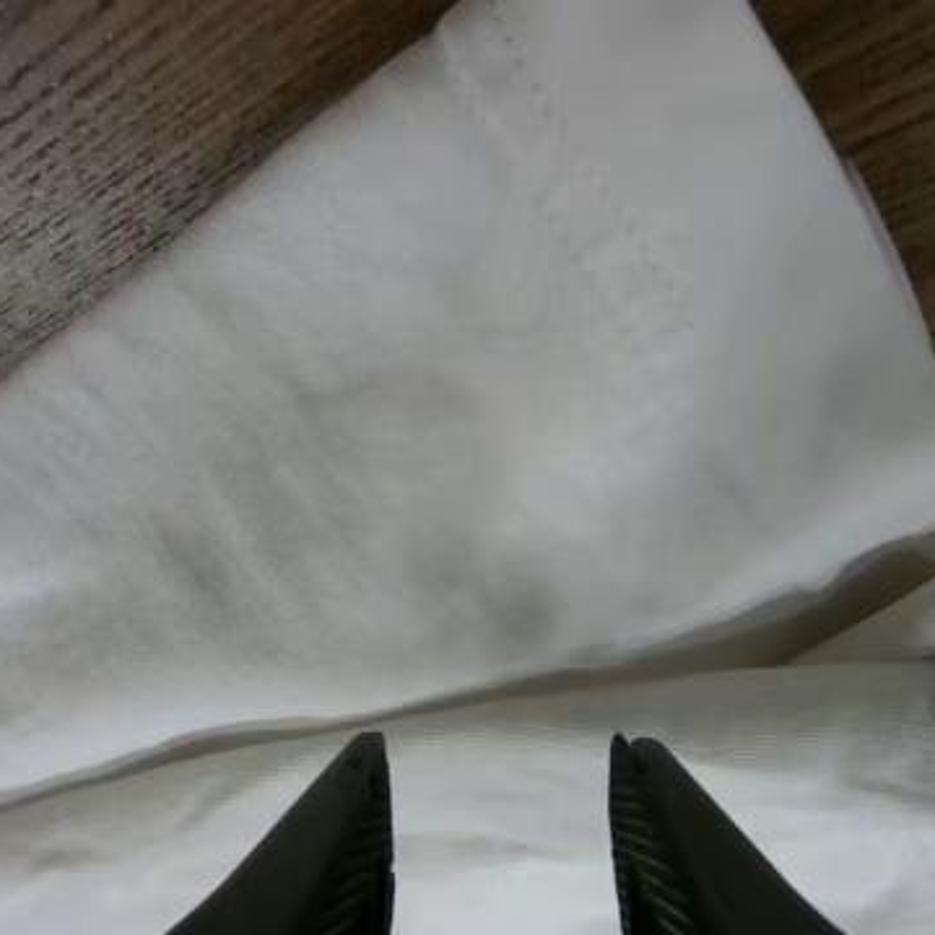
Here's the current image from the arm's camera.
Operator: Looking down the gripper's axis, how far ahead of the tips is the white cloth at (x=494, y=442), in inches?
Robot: 1.3 in.
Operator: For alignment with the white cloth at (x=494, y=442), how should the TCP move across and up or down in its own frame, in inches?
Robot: 0.1 in left and 1.1 in up.
